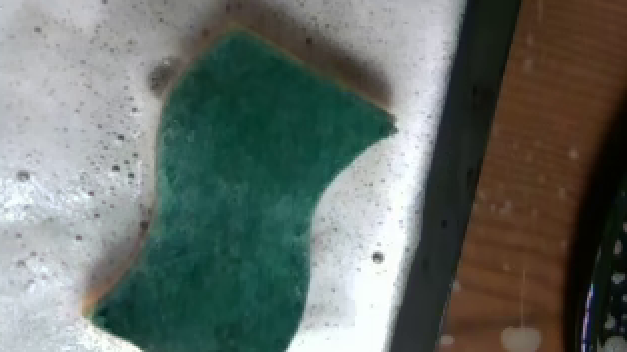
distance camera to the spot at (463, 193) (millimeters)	248
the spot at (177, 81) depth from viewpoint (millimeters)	224
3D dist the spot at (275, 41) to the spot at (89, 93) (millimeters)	67
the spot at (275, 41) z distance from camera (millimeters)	226
